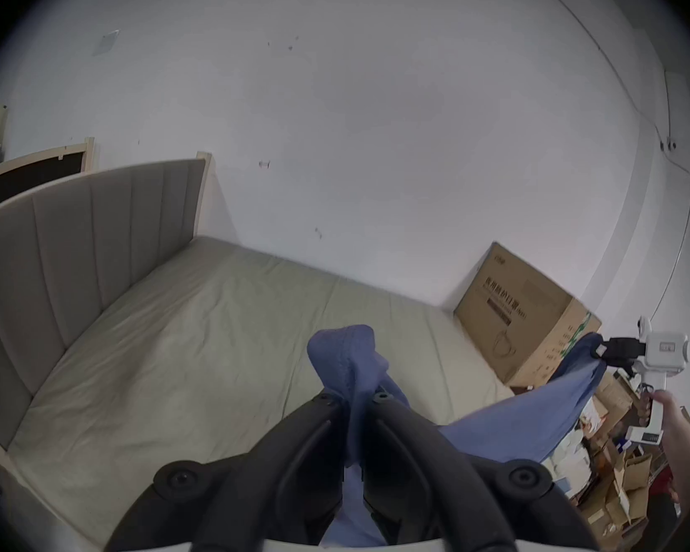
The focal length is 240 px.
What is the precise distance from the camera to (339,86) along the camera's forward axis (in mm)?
801

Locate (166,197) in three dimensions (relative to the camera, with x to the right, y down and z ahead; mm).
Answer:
(-608, -272, 635)

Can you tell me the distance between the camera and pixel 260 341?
1.978 ft

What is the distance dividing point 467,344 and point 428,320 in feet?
0.788

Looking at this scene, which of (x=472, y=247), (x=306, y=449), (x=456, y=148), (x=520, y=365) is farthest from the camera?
(x=472, y=247)

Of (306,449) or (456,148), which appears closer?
(306,449)

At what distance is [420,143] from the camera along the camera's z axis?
93.3 cm

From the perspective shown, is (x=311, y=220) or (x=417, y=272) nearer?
(x=311, y=220)

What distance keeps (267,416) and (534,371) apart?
44.18 inches

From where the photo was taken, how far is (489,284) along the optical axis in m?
1.146

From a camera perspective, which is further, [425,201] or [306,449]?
[425,201]

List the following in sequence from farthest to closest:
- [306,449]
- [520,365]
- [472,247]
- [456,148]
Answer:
1. [472,247]
2. [456,148]
3. [520,365]
4. [306,449]

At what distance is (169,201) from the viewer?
663 mm

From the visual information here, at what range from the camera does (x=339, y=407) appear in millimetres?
87

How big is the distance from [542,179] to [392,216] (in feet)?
3.223

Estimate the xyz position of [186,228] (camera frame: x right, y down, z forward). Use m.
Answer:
(-0.677, -0.208, 0.858)

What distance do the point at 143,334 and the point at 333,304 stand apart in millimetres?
666

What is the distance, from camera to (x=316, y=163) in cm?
95.4

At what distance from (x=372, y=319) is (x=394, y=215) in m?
0.502

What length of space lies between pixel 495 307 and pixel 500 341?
0.617ft

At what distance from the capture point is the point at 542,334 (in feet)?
2.444

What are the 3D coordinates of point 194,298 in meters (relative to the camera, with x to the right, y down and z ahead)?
(-0.464, 0.064, 0.640)

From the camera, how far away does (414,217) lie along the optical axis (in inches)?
43.11
